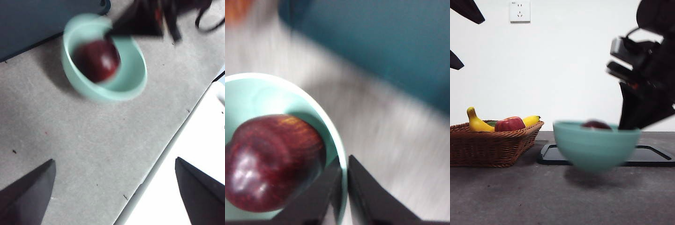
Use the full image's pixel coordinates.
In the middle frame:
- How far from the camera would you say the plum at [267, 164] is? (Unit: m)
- Looks like 0.116 m.
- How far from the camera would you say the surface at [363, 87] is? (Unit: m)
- Looks like 0.181 m.
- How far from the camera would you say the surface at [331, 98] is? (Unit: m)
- Looks like 0.190 m.
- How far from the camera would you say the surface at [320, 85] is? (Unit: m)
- Looks like 0.194 m.
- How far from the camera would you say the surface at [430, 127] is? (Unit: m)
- Looks like 0.161 m.
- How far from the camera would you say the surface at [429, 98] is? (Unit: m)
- Looks like 0.159 m.
